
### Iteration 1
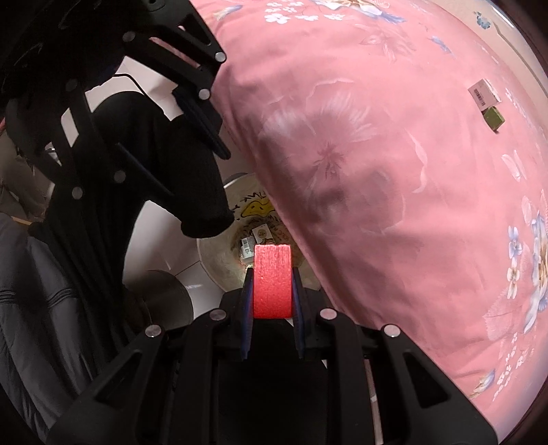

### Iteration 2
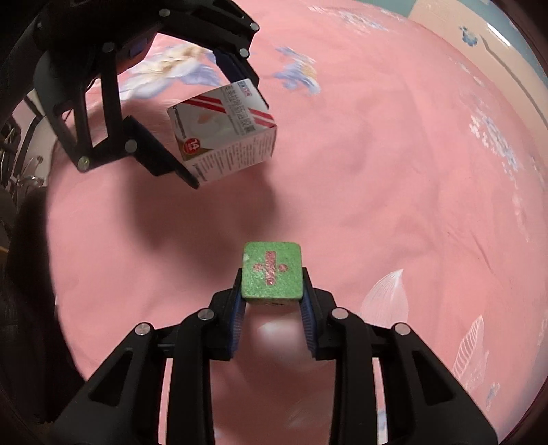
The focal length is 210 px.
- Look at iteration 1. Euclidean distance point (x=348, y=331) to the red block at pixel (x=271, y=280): 48 mm
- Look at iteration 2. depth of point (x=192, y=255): 148 mm
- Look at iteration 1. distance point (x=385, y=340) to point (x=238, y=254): 549 mm
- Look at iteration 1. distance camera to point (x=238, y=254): 588 mm
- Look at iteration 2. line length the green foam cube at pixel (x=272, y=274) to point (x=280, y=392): 99 mm
